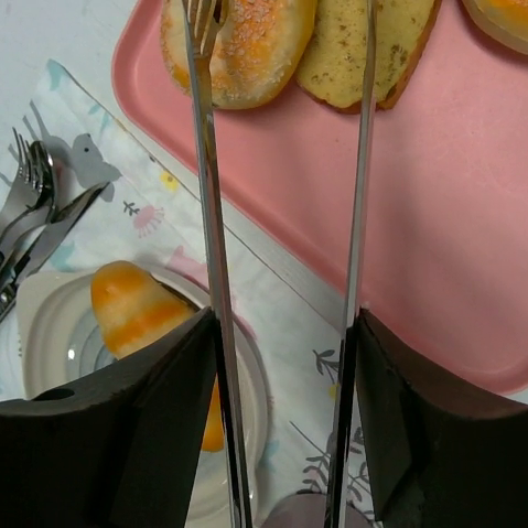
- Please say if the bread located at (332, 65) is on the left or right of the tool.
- Right, that's it.
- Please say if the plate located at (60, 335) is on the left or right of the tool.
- Left, that's it.
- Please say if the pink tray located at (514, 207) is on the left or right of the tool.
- Right, that's it.
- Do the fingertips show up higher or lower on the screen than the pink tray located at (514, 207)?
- The fingertips are lower in the photo.
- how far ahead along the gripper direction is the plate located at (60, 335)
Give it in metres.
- Approximately 0.077 metres.
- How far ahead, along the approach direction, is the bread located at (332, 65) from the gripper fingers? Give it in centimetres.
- It's 13.1 centimetres.
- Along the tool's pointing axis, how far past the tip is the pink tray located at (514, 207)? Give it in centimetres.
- 8.3 centimetres forward.
